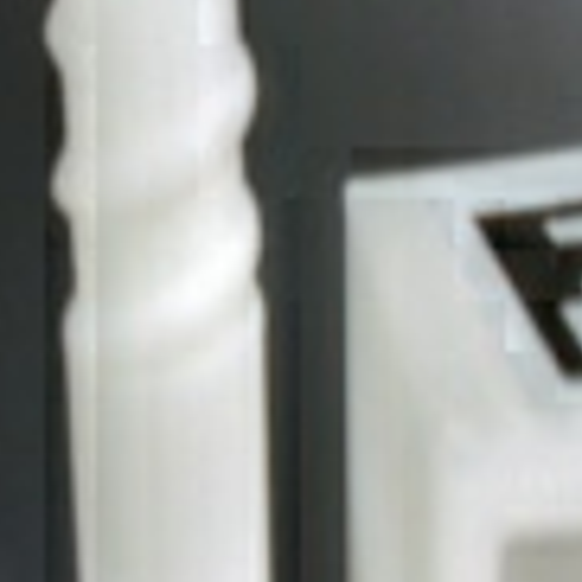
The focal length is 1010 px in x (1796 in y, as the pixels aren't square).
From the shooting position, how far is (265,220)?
0.582 feet

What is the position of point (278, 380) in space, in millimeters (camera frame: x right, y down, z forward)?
(-2, 9, 177)

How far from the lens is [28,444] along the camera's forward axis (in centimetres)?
17.3

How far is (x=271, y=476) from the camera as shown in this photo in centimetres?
17.7

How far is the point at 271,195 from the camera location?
0.178 metres

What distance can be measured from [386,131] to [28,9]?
0.212 feet

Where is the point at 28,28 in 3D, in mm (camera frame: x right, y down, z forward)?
(-47, -26, 176)

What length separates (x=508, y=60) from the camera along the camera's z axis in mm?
183

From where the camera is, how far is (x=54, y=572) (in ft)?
0.566

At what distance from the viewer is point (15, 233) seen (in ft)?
0.571

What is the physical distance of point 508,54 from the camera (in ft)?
0.599

